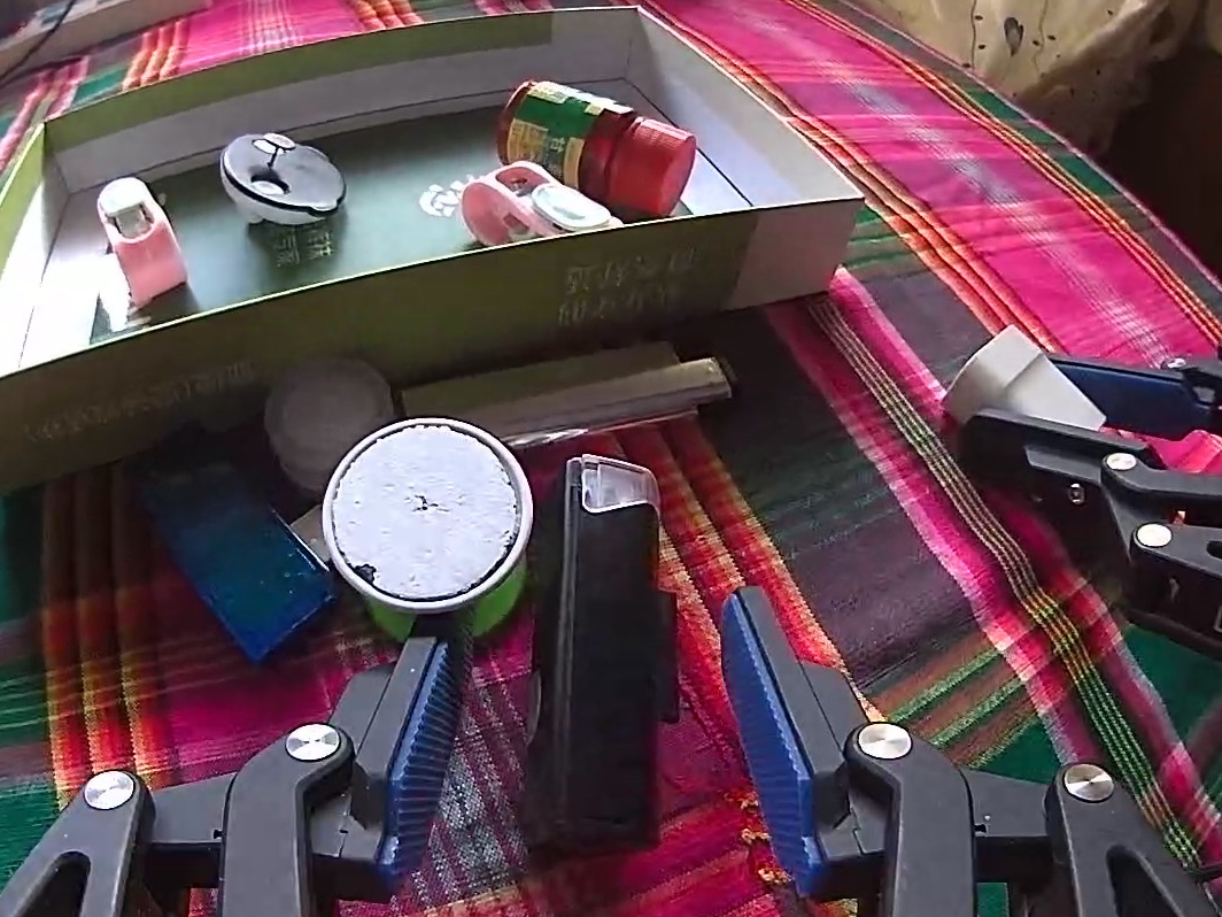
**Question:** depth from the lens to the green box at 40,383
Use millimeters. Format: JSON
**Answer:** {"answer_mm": 115}

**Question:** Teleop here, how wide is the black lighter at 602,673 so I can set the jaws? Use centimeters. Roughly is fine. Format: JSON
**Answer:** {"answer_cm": 2}

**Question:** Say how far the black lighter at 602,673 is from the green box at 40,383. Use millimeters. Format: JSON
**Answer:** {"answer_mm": 127}

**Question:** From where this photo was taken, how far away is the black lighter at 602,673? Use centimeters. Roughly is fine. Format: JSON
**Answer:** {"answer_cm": 10}

